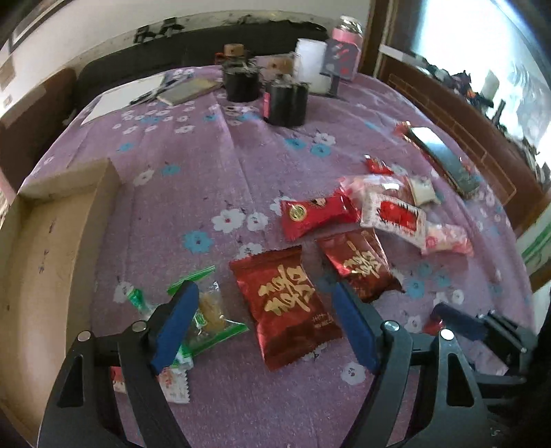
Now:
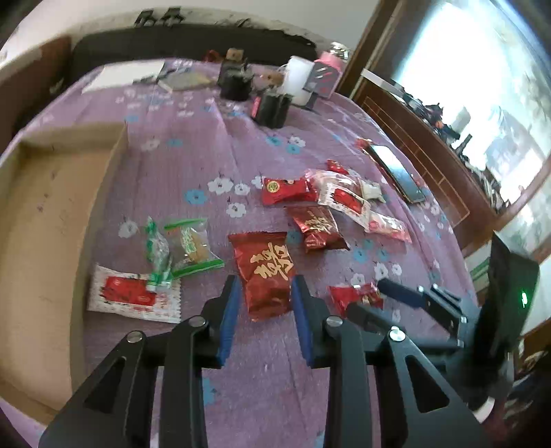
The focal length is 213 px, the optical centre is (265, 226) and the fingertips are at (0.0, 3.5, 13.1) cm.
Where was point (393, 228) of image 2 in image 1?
[454, 242]
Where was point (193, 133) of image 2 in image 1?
[192, 153]
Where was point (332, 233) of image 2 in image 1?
[382, 275]
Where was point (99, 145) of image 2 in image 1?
[86, 189]
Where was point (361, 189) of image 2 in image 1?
[412, 191]
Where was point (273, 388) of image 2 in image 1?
out of view
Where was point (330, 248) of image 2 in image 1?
[379, 296]
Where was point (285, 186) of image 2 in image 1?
[314, 210]
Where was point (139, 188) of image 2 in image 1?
[132, 237]
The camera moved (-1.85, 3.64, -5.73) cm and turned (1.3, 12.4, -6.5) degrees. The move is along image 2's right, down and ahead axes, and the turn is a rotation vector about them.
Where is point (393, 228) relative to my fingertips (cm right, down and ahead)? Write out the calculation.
In image 1: (454, 242)
Lens distortion: too large to triangulate
Depth ≈ 24.5 cm
Right of the camera ≈ 16.9 cm
Down from the camera ≈ 0.3 cm
Offset = (right, down, depth) - fingertips = (16.9, 0.3, 24.5) - (0.0, 3.5, 13.1) = (16.9, -3.2, 11.4) cm
If I closed now, would that point be between the fingertips? no
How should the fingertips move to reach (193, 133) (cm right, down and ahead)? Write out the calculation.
In image 1: (192, 153)
Lens distortion: too large to triangulate
Depth ≈ 25.5 cm
Right of the camera ≈ -9.7 cm
Down from the camera ≈ -12.4 cm
Offset = (right, down, depth) - fingertips = (-9.7, -12.4, 25.5) - (0.0, 3.5, 13.1) = (-9.7, -15.9, 12.4) cm
If I closed now, would that point be between the fingertips? no
